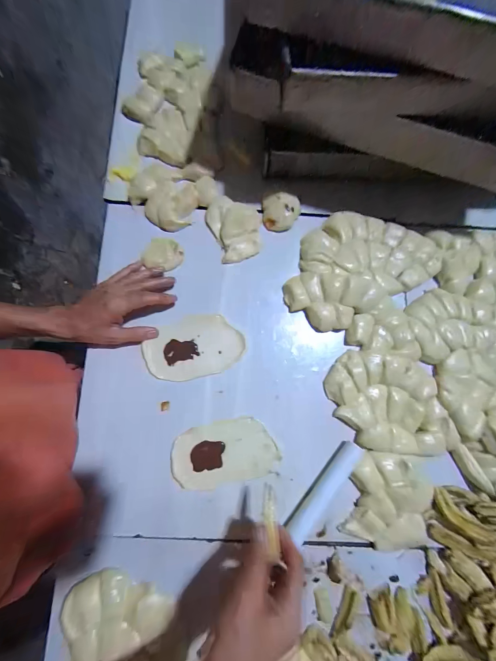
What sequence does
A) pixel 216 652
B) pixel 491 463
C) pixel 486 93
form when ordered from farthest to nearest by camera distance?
pixel 491 463, pixel 486 93, pixel 216 652

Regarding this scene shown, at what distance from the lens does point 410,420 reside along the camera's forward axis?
1.189 ft

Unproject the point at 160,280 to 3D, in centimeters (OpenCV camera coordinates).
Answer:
(-13.1, -7.3, 37.3)

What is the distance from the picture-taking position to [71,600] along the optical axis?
28.8 centimetres

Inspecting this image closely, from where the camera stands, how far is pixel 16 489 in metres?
0.23

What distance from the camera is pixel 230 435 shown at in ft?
1.17

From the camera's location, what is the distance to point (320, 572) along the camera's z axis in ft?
1.06

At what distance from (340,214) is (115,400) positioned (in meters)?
0.48

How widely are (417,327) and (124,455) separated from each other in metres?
0.50

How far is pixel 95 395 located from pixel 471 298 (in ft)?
2.03

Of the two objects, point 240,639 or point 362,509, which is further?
point 362,509

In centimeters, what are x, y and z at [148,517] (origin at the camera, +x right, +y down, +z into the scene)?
(-14.6, 27.1, 34.4)

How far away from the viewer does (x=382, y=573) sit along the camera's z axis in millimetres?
328

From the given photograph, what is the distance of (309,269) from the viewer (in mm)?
407

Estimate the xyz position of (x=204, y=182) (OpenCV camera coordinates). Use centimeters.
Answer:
(-7.4, -24.2, 42.7)

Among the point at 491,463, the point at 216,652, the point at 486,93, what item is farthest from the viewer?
the point at 491,463

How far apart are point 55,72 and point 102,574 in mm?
592

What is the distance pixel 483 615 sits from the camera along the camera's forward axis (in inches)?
11.72

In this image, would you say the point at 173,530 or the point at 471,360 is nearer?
the point at 173,530

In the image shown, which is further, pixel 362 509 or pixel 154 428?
pixel 154 428

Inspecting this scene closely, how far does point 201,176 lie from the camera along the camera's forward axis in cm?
42.8

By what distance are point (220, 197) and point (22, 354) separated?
0.38m

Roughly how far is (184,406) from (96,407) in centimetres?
13.9
